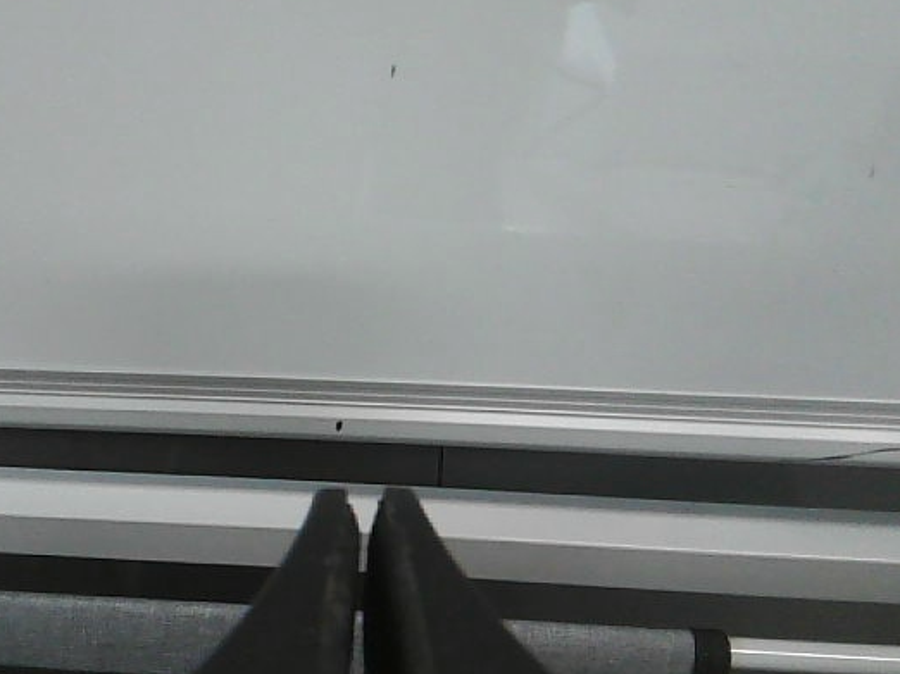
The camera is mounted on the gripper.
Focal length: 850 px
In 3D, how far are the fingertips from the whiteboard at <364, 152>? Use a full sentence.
Measured from the fingertips, the whiteboard at <364, 152> is 11.4 cm away.

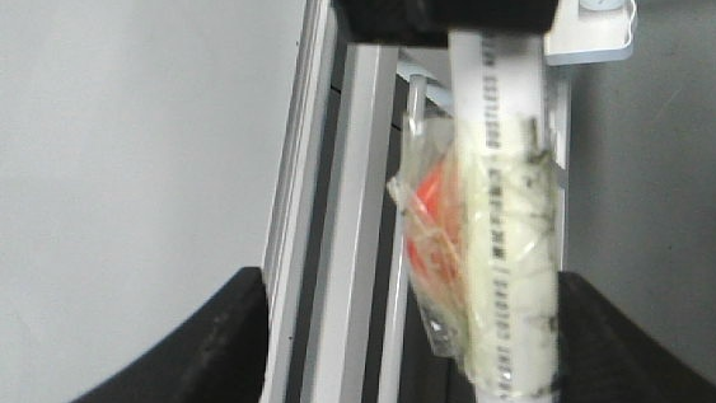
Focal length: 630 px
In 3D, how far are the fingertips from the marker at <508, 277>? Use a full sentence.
Measured from the fingertips, the marker at <508, 277> is 2.7 cm away.

